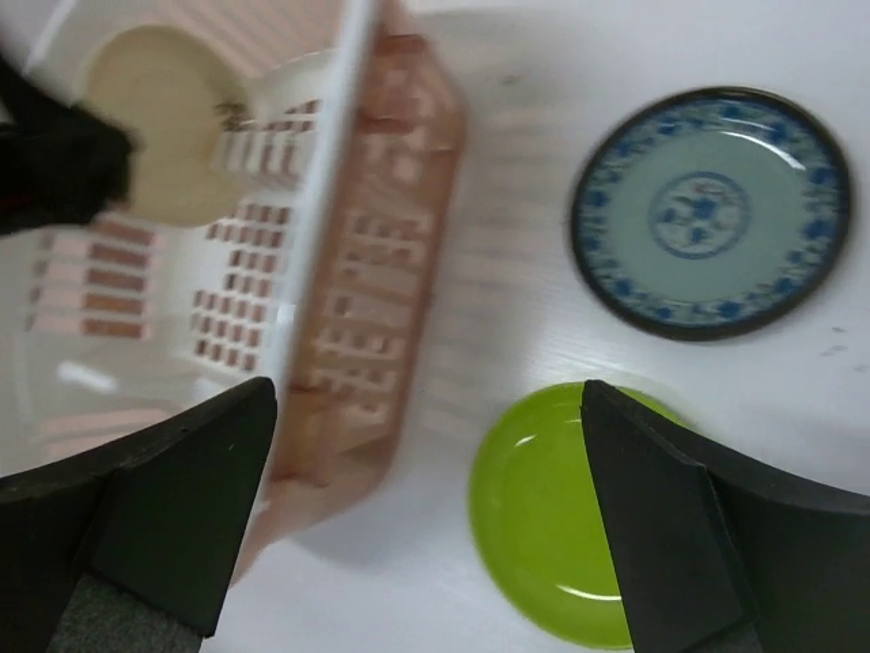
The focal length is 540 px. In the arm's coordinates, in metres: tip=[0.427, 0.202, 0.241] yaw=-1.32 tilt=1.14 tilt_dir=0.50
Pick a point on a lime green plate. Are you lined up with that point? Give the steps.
Lime green plate: at (536, 517)
Spot straight below the gripper: (599, 415)
Gap right in the image ≈ -0.042 m
Gap up in the image ≈ -0.063 m
Image right, in the arm's axes = (cos(yaw), sin(yaw)) = (cos(-1.32), sin(-1.32)) = (0.248, -0.969)
Image up, in the arm's axes = (-sin(yaw), cos(yaw)) = (0.969, 0.248)
Move = gap right × image right + gap up × image up = -0.042 × (0.248, -0.969) + (-0.063) × (0.969, 0.248) = (-0.071, 0.025) m
Goal = tip + move = (0.427, 0.202) + (-0.071, 0.025) = (0.356, 0.227) m
Distance to move = √((-0.071)² + 0.025²) = 0.075 m
Lined up (within 0.02 m)? 0.075 ≥ 0.02, so no
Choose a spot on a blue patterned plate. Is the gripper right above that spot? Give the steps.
Blue patterned plate: at (711, 214)
Spot straight below the gripper: (599, 415)
Gap right in the image ≈ 0.074 m
Gap up in the image ≈ 0.116 m
Image right, in the arm's axes = (cos(yaw), sin(yaw)) = (cos(-1.32), sin(-1.32)) = (0.248, -0.969)
Image up, in the arm's axes = (-sin(yaw), cos(yaw)) = (0.969, 0.248)
Move = gap right × image right + gap up × image up = 0.074 × (0.248, -0.969) + 0.116 × (0.969, 0.248) = (0.131, -0.043) m
Goal = tip + move = (0.427, 0.202) + (0.131, -0.043) = (0.558, 0.159) m
Distance to move = √(0.131² + (-0.043)²) = 0.138 m
Lined up (within 0.02 m)? 0.138 ≥ 0.02, so no
